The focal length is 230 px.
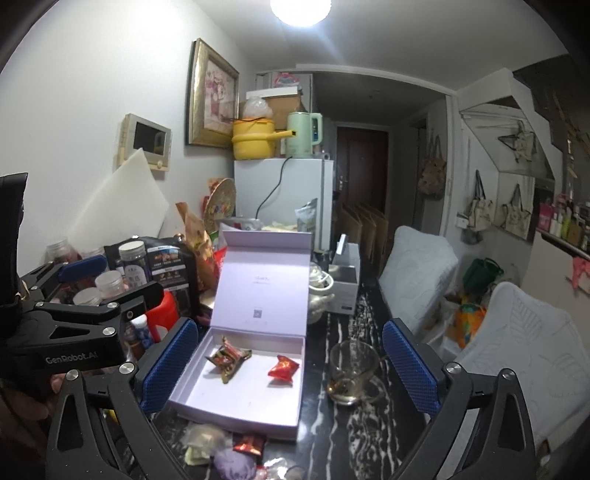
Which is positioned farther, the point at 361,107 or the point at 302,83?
the point at 361,107

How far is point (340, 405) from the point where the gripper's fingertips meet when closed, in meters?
0.355

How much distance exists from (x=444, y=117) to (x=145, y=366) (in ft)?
7.851

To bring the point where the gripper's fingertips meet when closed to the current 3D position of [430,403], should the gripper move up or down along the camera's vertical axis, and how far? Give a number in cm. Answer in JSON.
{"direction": "down", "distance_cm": 1.8}

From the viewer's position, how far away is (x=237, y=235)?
568mm

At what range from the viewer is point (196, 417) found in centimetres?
29.5

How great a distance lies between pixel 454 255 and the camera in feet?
1.948

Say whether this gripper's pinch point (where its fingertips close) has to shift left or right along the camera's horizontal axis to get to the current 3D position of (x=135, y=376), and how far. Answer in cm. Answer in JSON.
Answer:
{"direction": "left", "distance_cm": 5.8}

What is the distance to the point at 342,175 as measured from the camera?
12.191 feet

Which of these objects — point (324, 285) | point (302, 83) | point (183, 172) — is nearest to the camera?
point (324, 285)

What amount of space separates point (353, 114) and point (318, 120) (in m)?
2.397

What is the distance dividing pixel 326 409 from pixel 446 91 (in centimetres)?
224.2

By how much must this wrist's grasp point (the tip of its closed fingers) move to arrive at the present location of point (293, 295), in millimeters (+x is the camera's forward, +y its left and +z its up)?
(391, -7, -63)

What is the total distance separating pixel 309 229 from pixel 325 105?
2537 millimetres

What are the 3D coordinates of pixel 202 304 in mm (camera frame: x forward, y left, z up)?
(557, 229, -138)

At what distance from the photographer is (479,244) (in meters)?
1.599

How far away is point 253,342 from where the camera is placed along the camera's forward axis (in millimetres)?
488

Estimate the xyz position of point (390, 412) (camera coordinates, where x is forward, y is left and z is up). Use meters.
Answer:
(0.325, -0.192, -0.307)

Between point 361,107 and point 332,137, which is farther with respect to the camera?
point 332,137

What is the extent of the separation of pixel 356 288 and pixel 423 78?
1.863 meters

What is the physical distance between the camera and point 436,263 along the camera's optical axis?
648mm

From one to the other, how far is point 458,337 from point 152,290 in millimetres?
1631

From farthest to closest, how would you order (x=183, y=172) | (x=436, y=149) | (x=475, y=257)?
(x=436, y=149), (x=475, y=257), (x=183, y=172)

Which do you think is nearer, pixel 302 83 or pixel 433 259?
pixel 433 259

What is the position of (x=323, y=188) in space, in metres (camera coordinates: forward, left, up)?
(1.086, -0.166, 0.316)

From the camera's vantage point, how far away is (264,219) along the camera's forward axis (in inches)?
46.29

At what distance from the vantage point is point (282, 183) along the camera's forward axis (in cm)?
110.0
